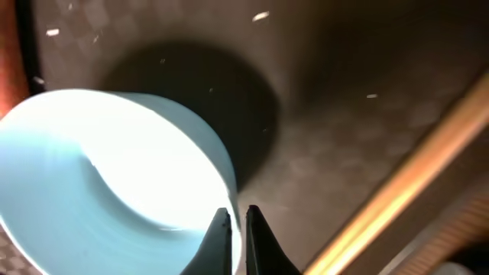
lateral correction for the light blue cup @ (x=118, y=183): Left
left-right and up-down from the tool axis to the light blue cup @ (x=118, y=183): 7.8 centimeters left, 2.0 centimeters down
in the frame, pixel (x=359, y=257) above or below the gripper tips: Below
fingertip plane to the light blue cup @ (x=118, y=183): 5.6 centimeters
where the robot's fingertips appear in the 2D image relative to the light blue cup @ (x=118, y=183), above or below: Below
